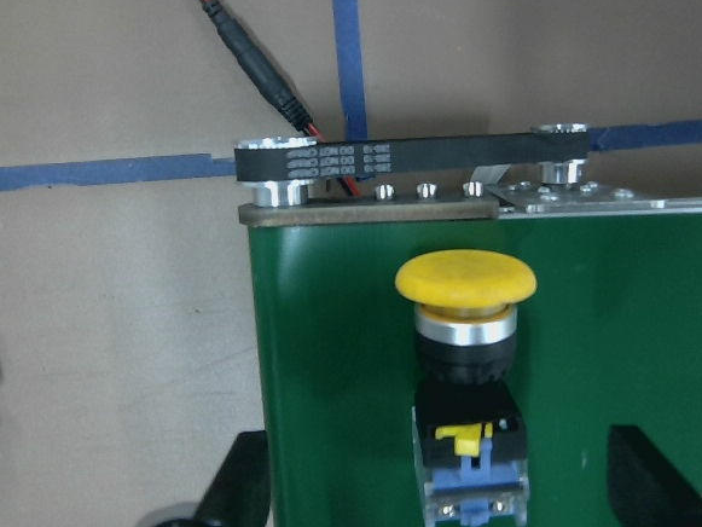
The straight-line distance between the gripper tips and the yellow-capped button near (444,279) is 4.6 cm.
